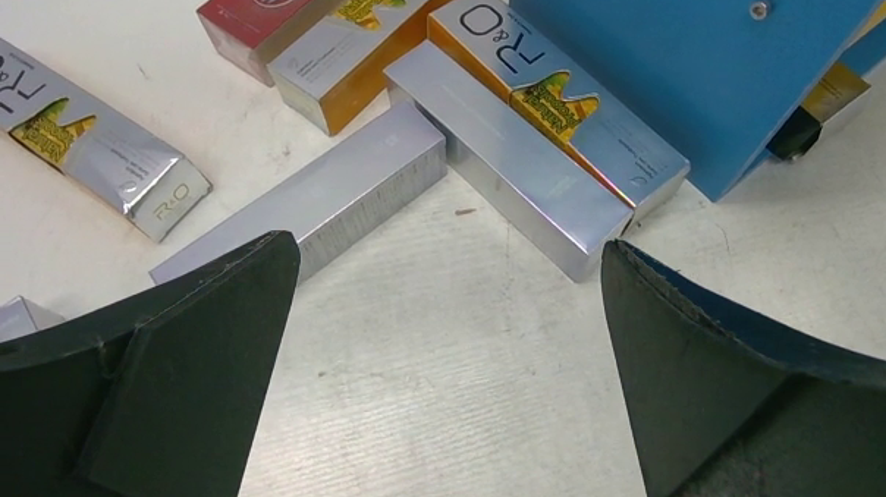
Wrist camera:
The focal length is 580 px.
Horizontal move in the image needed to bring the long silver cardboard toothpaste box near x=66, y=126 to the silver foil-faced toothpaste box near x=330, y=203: right.
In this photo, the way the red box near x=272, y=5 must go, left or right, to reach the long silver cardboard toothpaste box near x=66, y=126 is left.
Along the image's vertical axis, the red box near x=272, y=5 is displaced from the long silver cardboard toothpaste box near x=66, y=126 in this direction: up.
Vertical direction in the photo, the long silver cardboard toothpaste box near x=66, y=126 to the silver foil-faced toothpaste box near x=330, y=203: down.
